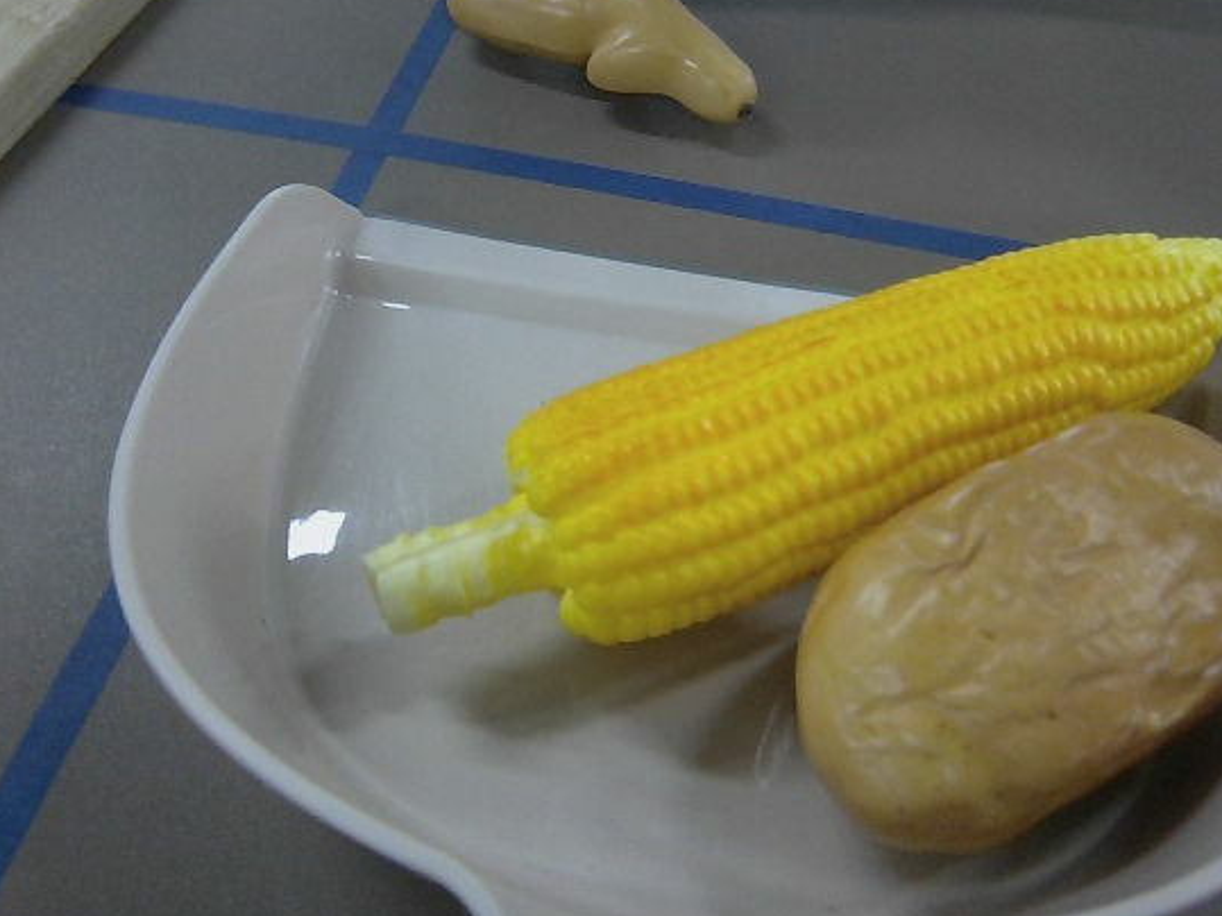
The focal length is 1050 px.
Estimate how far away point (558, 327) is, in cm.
26.1
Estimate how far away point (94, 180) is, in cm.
29.0
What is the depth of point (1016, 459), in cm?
18.6
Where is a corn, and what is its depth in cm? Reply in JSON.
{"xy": [708, 475], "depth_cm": 18.4}
